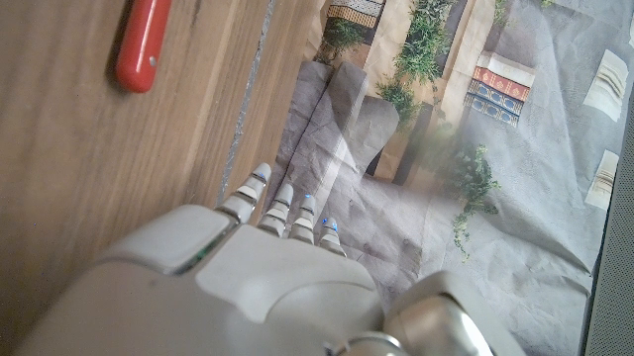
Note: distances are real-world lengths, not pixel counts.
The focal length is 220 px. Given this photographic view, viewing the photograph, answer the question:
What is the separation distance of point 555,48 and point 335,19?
1.753ft

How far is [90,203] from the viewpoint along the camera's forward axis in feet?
0.371

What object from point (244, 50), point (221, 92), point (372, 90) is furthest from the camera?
point (372, 90)

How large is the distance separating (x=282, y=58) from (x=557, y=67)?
2.156 feet

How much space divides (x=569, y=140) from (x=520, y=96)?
158 mm

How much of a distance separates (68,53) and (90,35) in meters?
0.012

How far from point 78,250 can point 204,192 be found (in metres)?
0.115

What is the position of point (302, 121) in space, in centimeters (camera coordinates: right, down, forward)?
(-4.4, -14.6, 54.0)

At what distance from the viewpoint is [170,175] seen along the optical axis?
169mm

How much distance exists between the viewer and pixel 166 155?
0.523 ft

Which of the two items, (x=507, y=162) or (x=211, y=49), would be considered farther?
(x=507, y=162)

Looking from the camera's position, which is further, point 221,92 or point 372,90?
point 372,90

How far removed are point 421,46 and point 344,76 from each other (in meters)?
0.198

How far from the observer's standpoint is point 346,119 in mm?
543

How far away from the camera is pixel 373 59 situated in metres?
0.519

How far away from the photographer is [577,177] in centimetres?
54.2

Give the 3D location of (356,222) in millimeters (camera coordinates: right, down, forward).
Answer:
(84, 78, 522)

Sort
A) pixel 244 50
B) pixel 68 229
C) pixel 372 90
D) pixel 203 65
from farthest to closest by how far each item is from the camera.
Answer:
pixel 372 90, pixel 244 50, pixel 203 65, pixel 68 229

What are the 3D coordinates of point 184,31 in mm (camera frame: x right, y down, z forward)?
(-90, -95, 147)

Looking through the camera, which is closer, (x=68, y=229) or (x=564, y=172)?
(x=68, y=229)

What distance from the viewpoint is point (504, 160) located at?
1.732 feet

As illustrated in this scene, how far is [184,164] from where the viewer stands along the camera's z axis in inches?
7.20

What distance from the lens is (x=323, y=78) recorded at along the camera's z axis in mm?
539
